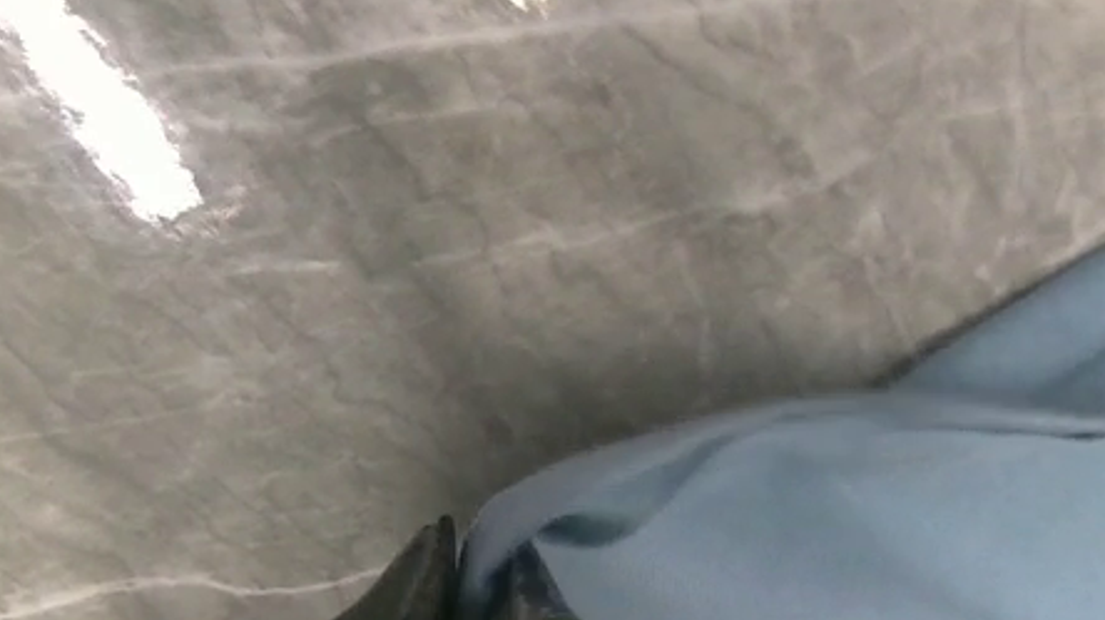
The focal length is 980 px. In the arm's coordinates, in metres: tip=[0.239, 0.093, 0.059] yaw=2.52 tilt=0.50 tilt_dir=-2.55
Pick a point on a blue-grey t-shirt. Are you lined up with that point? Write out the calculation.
Blue-grey t-shirt: pixel (966, 578)
Where the gripper would land: (475, 550)
Error right in the picture ≈ 0.122 m
Error up in the picture ≈ -0.045 m
Picture right, in the arm's axes = (cos(yaw), sin(yaw)) = (cos(2.52), sin(2.52)) = (-0.813, 0.582)
Picture up, in the arm's axes = (-sin(yaw), cos(yaw)) = (-0.582, -0.813)
Move = error right × picture right + error up × picture up = 0.122 × (-0.813, 0.582) + (-0.045) × (-0.582, -0.813) = (-0.073, 0.108) m
New position = tip + move = (0.239, 0.093) + (-0.073, 0.108) = (0.166, 0.201) m
Length of the move = √((-0.073)² + 0.108²) = 0.130 m
Lined up (within 0.02 m)? 0.130 ≥ 0.02, so no
